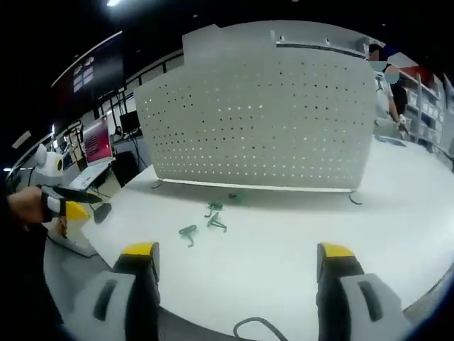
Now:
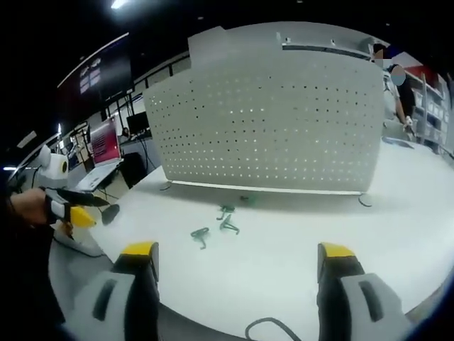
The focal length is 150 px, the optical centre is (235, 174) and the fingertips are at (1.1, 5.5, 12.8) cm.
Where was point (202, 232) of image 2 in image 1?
[190, 229]
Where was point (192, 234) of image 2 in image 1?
[180, 231]
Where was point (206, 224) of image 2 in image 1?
[194, 221]
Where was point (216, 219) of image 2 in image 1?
[204, 216]
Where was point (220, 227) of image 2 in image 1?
[207, 225]
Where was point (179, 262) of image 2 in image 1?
[168, 260]
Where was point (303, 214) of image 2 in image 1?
[292, 211]
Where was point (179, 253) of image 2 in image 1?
[168, 251]
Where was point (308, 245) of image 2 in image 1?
[298, 243]
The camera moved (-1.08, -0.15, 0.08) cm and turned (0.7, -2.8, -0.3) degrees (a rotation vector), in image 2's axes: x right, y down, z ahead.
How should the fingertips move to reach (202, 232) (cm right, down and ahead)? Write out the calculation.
In image 1: (190, 229)
Lens distortion: small
Corrected for the turn = (190, 229) rotated by (-0.7, 2.8, 0.3) degrees = (197, 230)
Disparity in x = 197 - 202 = -5 px, too small to triangulate
Depth by eye ≈ 32.5 cm
Right of the camera ≈ -7.6 cm
Down from the camera ≈ 13.5 cm
Offset = (right, down, depth) - fingertips = (-7.6, 13.5, 32.5) - (1.1, 5.5, 12.8) = (-8.7, 8.0, 19.7) cm
Would the fingertips close on that exact spot? no
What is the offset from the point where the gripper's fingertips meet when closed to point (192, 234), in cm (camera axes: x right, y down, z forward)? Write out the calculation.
In image 1: (180, 231)
Lens distortion: small
Corrected for the turn = (180, 231) rotated by (-0.7, 2.8, 0.3) degrees = (188, 232)
Disparity in x = 188 - 192 = -4 px, too small to triangulate
Depth by eye ≈ 30.5 cm
Right of the camera ≈ -9.6 cm
Down from the camera ≈ 13.3 cm
Offset = (right, down, depth) - fingertips = (-9.6, 13.3, 30.5) - (1.1, 5.5, 12.8) = (-10.7, 7.8, 17.7) cm
Would the fingertips close on that exact spot? no
